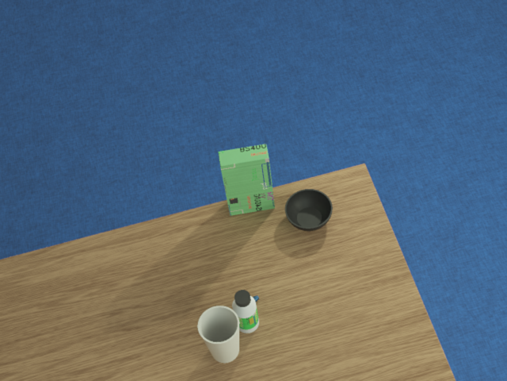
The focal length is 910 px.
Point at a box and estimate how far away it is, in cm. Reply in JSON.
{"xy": [247, 179], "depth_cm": 182.6}
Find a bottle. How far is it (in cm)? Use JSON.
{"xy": [245, 311], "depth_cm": 169.7}
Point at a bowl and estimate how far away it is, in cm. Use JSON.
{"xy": [308, 209], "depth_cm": 190.7}
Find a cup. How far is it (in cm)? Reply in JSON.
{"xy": [220, 330], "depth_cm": 173.5}
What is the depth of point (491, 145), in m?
2.810
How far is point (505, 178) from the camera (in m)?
2.735
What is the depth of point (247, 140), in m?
2.906
